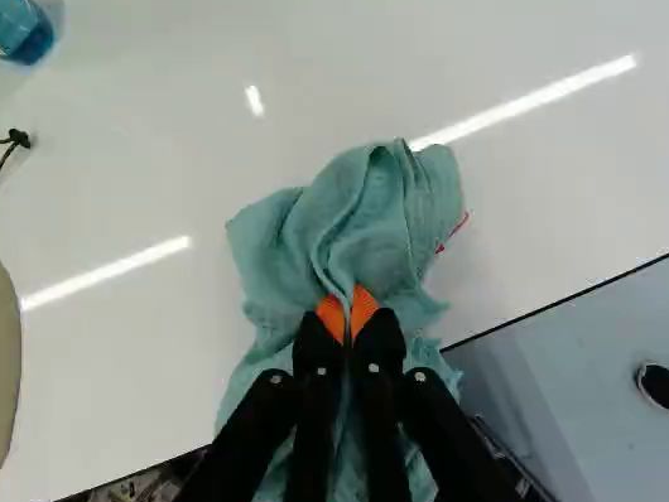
Measured from the camera, is the spot at [465, 233] farther than the spot at [413, 379]? Yes or no?
Yes

i need the depth for the white table seen at [144, 362]
Use mm. Answer in a sentence.
From where the picture was taken, the white table seen at [144, 362] is about 239 mm away.

Range to the spot at [20, 91]? Use mm. Answer in a sentence.
The scene depth at the spot at [20, 91] is 317 mm.

Need to know if the spot at [556, 230] is further from the camera than the spot at [203, 251]. Yes or no?
No

What's the depth of the spot at [268, 85] in this frame? Use mm. Answer in a sentence.
The spot at [268, 85] has a depth from the camera of 275 mm.

Estimate depth: the spot at [19, 314]. Use mm. Answer in a sentence.
The spot at [19, 314] sits 263 mm from the camera.

